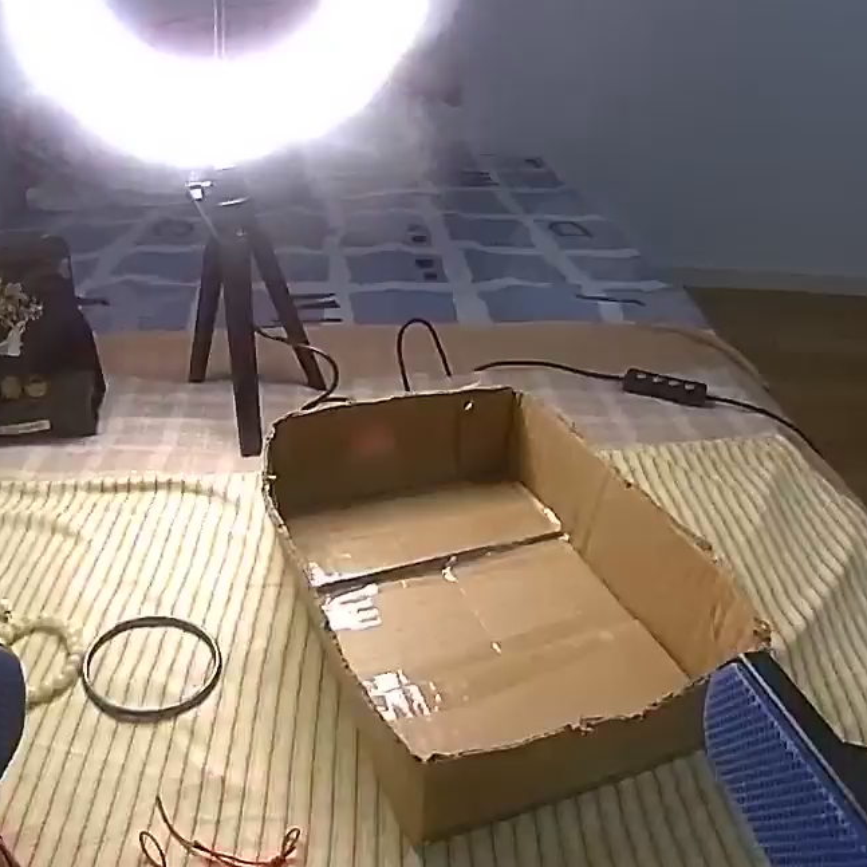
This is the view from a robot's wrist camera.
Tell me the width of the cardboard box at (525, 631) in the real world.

18.2 cm

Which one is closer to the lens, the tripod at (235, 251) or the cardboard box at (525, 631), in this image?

The cardboard box

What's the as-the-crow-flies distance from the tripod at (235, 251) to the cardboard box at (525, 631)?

33.3 cm

